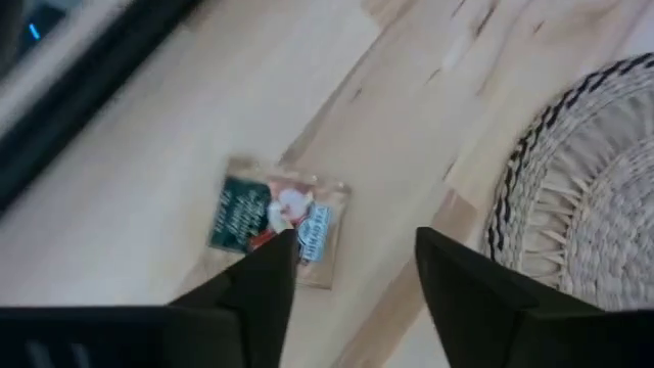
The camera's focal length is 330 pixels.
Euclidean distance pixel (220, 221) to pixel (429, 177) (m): 0.134
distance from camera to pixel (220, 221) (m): 0.192
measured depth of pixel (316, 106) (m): 0.205
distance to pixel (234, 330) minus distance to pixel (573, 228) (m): -0.175
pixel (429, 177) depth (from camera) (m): 0.216
